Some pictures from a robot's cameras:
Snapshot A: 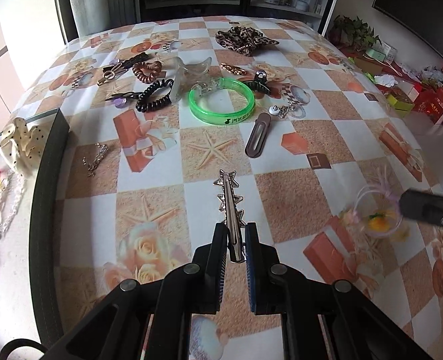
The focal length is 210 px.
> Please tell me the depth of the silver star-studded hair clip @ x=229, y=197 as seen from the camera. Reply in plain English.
The silver star-studded hair clip @ x=229, y=197 sits 13.5 centimeters from the camera.
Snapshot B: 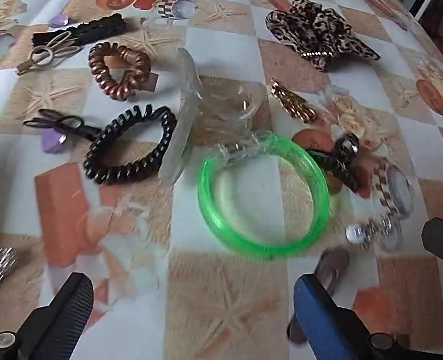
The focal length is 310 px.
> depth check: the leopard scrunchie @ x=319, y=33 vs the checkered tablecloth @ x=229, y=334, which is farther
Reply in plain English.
Comparing how far the leopard scrunchie @ x=319, y=33 and the checkered tablecloth @ x=229, y=334 are from the camera, the farther is the leopard scrunchie.
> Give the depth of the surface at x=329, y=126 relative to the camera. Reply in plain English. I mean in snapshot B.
From where the picture was taken, the surface at x=329, y=126 is about 22.2 centimeters away.
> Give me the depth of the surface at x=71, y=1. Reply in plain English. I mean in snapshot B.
Relative to the camera, the surface at x=71, y=1 sits at a depth of 25.2 centimeters.
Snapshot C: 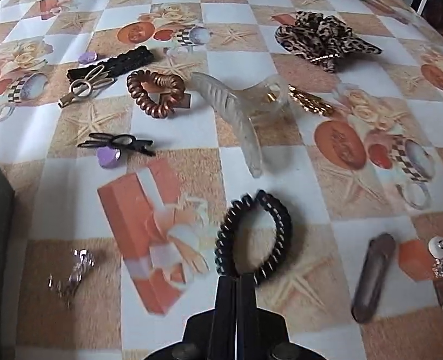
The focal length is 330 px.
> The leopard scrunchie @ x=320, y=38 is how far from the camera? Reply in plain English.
The distance between the camera and the leopard scrunchie @ x=320, y=38 comes out to 29.5 centimeters.
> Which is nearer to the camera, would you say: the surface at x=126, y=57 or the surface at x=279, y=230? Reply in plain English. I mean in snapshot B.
Out of the surface at x=126, y=57 and the surface at x=279, y=230, closest to the camera is the surface at x=279, y=230.
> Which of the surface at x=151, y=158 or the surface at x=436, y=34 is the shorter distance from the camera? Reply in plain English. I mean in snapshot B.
Measured from the camera, the closer of the surface at x=151, y=158 and the surface at x=436, y=34 is the surface at x=151, y=158.
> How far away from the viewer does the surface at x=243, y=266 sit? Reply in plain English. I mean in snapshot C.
The z-distance from the camera to the surface at x=243, y=266 is 17.9 centimeters.
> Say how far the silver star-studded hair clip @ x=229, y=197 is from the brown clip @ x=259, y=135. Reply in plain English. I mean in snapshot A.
The estimated distance from the brown clip @ x=259, y=135 to the silver star-studded hair clip @ x=229, y=197 is 9.7 centimeters.
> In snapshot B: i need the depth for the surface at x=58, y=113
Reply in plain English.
Judging by eye, the surface at x=58, y=113 is 17.7 centimeters from the camera.
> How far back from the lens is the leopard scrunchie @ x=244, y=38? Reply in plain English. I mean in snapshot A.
The leopard scrunchie @ x=244, y=38 appears at a camera distance of 28.9 centimeters.
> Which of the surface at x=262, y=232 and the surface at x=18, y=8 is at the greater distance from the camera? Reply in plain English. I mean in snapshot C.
Checking the surface at x=262, y=232 against the surface at x=18, y=8, the farther from the camera turns out to be the surface at x=18, y=8.
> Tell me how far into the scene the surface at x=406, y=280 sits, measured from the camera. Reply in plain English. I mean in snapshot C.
The surface at x=406, y=280 sits 17.7 centimeters from the camera.
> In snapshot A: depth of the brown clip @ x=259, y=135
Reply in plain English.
The brown clip @ x=259, y=135 sits 20.5 centimeters from the camera.
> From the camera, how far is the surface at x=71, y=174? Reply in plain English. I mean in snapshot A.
In camera coordinates, the surface at x=71, y=174 has a depth of 17.5 centimeters.
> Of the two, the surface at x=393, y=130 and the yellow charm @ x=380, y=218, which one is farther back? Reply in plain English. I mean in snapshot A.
Of the pair the surface at x=393, y=130 and the yellow charm @ x=380, y=218, the one farther out is the surface at x=393, y=130.
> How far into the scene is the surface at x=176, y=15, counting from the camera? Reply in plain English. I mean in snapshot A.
Seen from the camera, the surface at x=176, y=15 lies at a depth of 69.8 centimeters.
